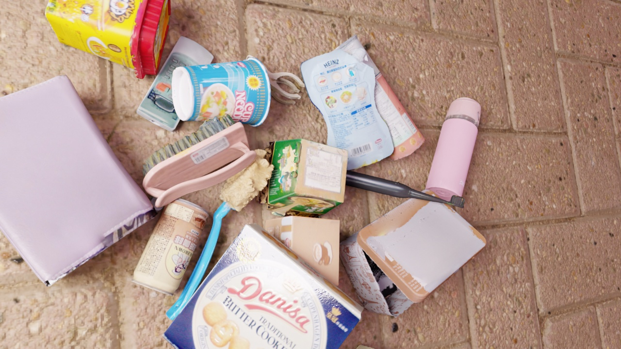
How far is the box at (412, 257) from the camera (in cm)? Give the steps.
Edges: (360, 301), (472, 226)
Real size across the view ≈ 21.2 cm
Size in pixels = √((472 - 360)² + (301 - 226)²) = 135 px
Focal length ≈ 450 px
Depth = focal length × real size / size in pixels = 450 × 21.2 / 135 = 70.7 cm
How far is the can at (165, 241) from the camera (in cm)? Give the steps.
Edges: (190, 201), (151, 289)
Real size across the view ≈ 12.4 cm
Size in pixels = √((190 - 151)² + (289 - 201)²) = 96 px
Depth = focal length × real size / size in pixels = 450 × 12.4 / 96 = 58.1 cm
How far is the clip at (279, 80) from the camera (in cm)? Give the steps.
Edges: (262, 64), (294, 104)
Real size across the view ≈ 8.0 cm
Size in pixels = √((294 - 262)² + (104 - 64)²) = 51 px
Depth = focal length × real size / size in pixels = 450 × 8.0 / 51 = 70.6 cm
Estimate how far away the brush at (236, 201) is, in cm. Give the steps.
Edges: (268, 160), (165, 313)
Real size across the view ≈ 25.1 cm
Size in pixels = √((268 - 165)² + (313 - 160)²) = 184 px
Depth = focal length × real size / size in pixels = 450 × 25.1 / 184 = 61.4 cm
